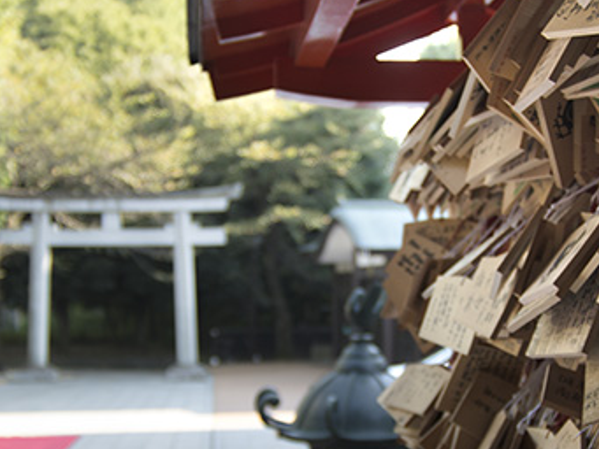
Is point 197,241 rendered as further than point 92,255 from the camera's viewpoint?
No

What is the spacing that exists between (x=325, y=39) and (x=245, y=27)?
0.52ft

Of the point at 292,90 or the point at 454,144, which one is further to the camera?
the point at 292,90

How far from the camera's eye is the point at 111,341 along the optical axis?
2611cm

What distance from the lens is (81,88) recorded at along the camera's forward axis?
1952cm

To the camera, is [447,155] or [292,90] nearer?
[447,155]

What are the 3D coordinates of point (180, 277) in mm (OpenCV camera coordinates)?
(-2071, 943, 18770)

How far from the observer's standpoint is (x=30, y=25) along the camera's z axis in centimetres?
2486

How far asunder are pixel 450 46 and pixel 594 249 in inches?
856

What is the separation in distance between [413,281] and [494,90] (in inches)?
23.7

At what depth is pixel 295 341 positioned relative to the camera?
922 inches

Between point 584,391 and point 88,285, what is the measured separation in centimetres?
2334

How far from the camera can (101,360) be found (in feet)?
78.4

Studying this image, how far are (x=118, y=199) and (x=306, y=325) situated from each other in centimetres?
643

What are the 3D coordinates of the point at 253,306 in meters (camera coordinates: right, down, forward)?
(-0.97, 1.76, 22.97)

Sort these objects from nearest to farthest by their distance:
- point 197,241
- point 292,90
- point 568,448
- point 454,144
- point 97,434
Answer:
1. point 568,448
2. point 454,144
3. point 292,90
4. point 97,434
5. point 197,241

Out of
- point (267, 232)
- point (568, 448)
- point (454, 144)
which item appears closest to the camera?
point (568, 448)

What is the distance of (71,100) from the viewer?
18.9 m

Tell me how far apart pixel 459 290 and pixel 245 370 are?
1996cm

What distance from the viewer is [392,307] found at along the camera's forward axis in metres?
1.83

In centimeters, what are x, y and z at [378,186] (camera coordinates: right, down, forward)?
(161, -76, 2167)

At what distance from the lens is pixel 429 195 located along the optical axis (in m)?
1.90

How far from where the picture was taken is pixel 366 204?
53.5 ft
